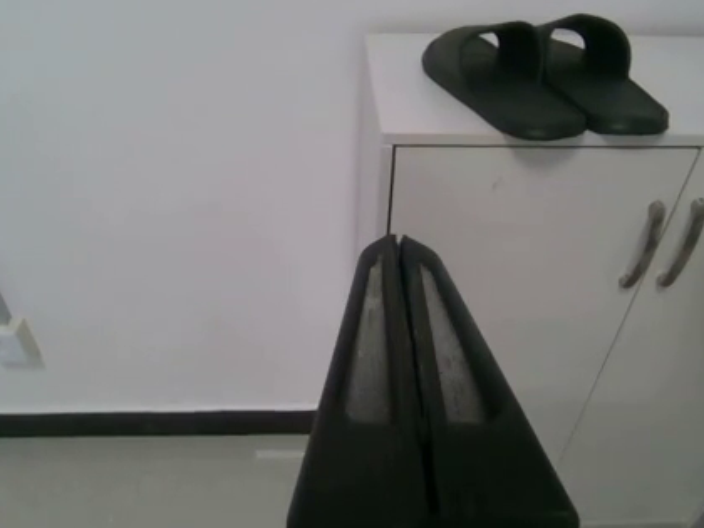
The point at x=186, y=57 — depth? 0.640 meters
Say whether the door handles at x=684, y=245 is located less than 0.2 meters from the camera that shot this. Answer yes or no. No
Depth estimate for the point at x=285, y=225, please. 0.771 meters
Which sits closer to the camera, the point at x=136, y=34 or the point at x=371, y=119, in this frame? The point at x=371, y=119
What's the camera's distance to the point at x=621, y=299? 0.522 meters
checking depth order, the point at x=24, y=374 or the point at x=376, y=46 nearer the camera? The point at x=376, y=46
